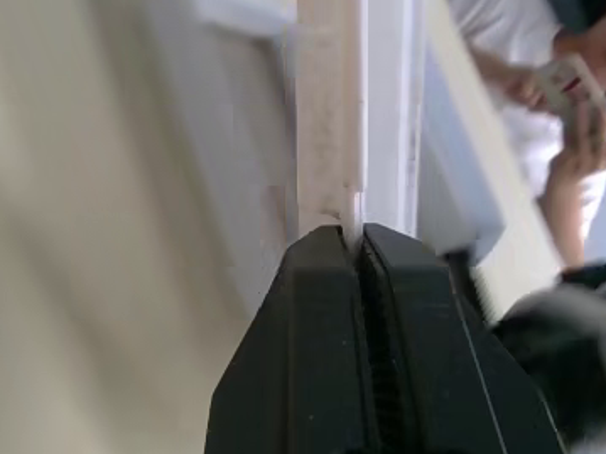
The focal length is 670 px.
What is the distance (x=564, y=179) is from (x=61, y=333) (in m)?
0.983

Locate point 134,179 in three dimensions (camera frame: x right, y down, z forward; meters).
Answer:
(-0.048, -0.014, 0.188)

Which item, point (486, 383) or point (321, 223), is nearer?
point (486, 383)

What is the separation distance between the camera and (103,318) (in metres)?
0.163

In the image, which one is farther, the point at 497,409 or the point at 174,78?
the point at 174,78

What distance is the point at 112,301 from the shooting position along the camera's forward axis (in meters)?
0.167

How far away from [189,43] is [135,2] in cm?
2.4

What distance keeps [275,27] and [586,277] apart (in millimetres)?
177

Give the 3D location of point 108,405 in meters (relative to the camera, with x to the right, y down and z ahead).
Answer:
(-0.045, 0.042, 0.156)

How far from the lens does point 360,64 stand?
0.296ft

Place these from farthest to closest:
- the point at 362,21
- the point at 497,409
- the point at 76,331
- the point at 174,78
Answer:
the point at 174,78
the point at 76,331
the point at 362,21
the point at 497,409

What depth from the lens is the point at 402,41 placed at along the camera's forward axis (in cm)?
9.5

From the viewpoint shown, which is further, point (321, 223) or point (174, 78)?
point (174, 78)

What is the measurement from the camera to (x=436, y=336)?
69 millimetres

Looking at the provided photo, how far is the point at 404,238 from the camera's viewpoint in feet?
0.281

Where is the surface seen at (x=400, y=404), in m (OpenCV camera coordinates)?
(0.009, 0.017, 0.064)

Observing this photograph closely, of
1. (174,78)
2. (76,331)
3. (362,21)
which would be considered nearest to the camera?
(362,21)

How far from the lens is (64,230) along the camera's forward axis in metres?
0.162

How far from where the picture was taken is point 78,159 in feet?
0.566

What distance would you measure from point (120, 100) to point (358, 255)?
0.129 meters

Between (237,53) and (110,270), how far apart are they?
0.122m

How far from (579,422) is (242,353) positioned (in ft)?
0.642

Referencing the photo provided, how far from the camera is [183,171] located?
0.206 m
